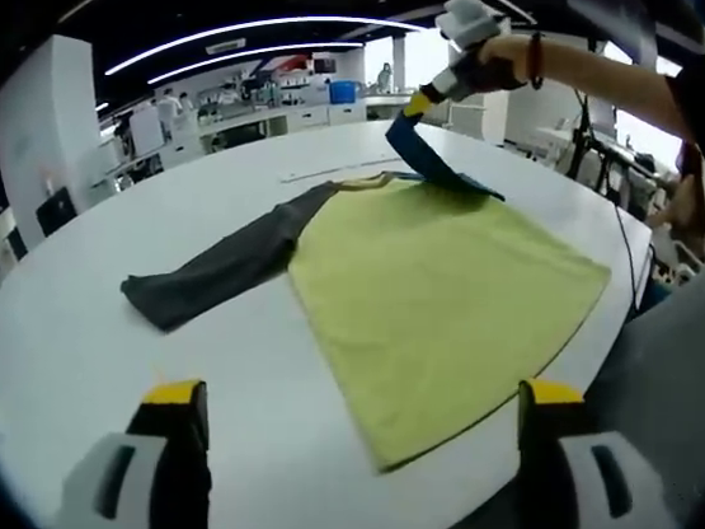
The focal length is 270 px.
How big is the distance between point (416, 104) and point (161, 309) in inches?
15.75

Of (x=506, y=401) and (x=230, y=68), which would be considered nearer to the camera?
(x=506, y=401)

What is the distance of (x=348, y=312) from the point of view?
0.802 feet

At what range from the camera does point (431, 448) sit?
143 mm

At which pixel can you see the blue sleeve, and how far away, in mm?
[437, 164], 401 mm

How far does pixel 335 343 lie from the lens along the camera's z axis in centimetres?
21.7

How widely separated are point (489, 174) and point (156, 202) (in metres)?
0.831

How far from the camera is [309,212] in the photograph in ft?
1.306

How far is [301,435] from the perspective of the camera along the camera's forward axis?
155 mm

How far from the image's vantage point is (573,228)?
1.149ft

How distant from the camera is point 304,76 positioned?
195.29 inches

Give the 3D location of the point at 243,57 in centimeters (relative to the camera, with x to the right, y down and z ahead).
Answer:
(-254.5, -478.8, 444.0)

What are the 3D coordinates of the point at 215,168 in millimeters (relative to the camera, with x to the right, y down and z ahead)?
(-424, -299, 715)

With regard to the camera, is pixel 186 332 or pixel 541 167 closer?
pixel 186 332

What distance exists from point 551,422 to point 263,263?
0.301 metres

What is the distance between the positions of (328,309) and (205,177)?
2.079ft

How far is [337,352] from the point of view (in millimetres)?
211

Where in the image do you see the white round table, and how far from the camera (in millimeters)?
(132, 215), 519 millimeters

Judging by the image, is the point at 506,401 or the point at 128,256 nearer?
the point at 506,401
